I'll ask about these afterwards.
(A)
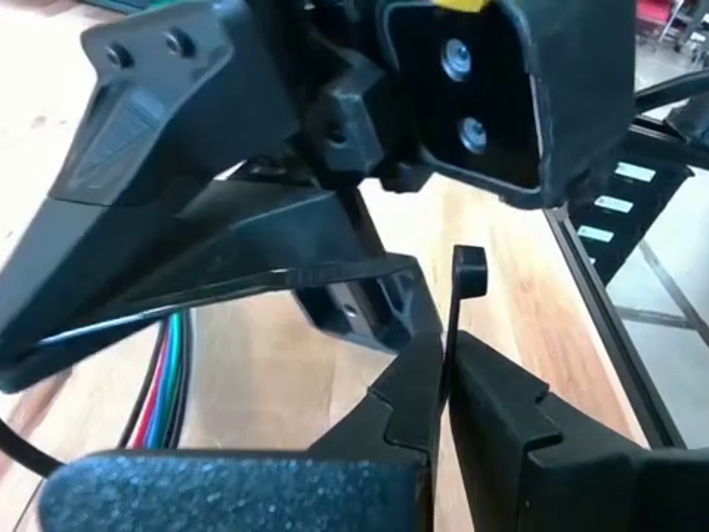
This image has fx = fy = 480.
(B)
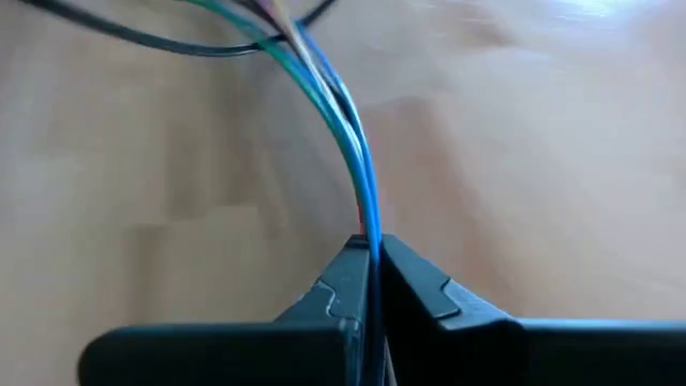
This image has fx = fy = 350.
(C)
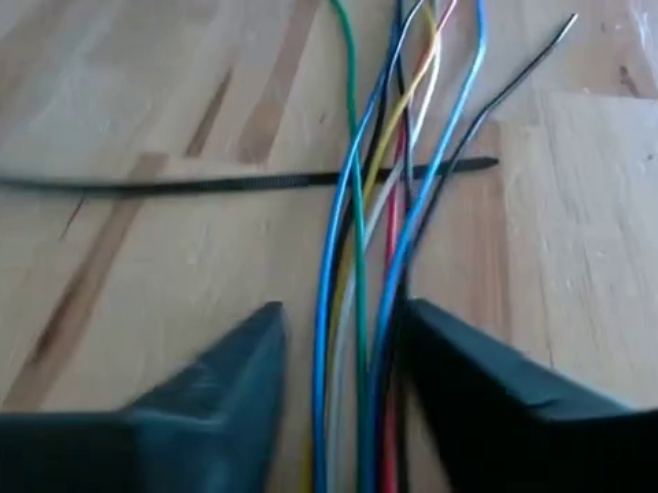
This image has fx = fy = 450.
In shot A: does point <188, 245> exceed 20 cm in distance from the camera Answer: no
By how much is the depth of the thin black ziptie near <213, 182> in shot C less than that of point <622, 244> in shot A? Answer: 41.9 cm
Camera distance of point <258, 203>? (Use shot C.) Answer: 12.7 cm
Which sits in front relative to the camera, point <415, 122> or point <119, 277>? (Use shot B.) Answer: point <119, 277>
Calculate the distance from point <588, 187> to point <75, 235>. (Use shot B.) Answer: 18.2 cm
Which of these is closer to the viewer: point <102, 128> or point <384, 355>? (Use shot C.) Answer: point <384, 355>
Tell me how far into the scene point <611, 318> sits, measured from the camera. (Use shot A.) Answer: 25.7 cm
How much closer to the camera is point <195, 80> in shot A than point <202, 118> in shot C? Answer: 4.8 cm
